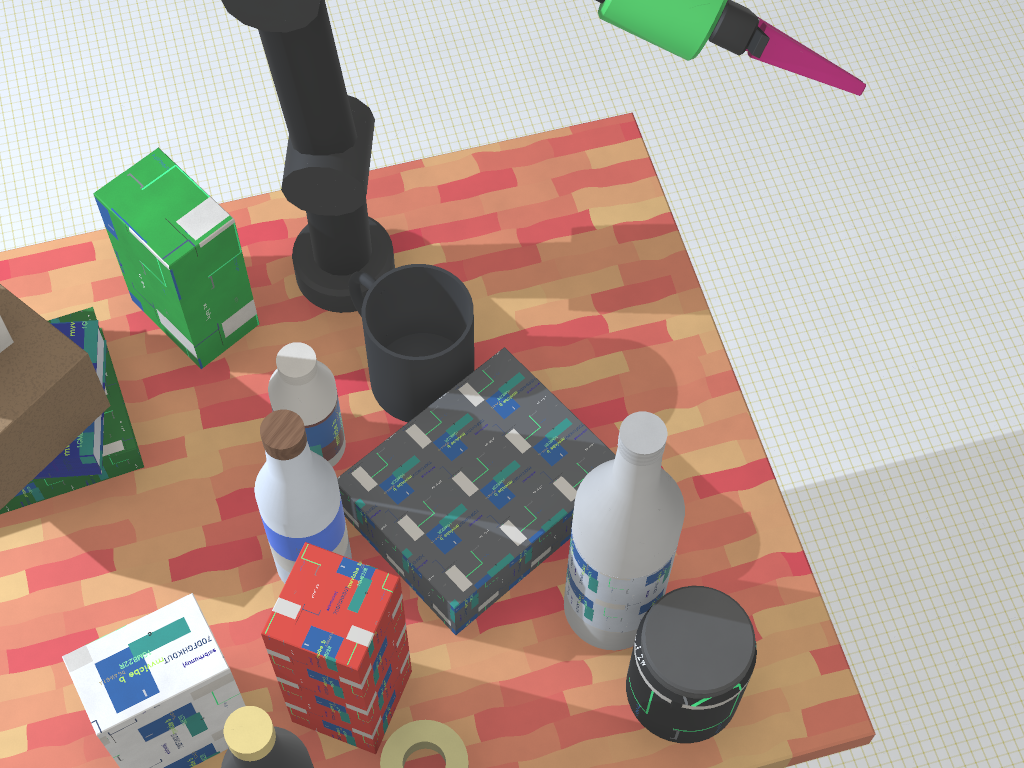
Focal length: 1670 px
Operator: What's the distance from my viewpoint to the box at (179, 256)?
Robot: 126 cm
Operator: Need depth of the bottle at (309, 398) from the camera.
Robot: 126 cm
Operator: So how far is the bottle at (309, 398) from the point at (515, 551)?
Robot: 19 cm
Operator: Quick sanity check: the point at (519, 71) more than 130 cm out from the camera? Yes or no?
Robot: yes
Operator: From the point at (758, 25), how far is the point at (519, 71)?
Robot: 126 cm
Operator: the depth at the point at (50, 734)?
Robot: 125 cm
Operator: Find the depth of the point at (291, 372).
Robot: 124 cm
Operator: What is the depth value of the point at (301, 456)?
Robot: 113 cm
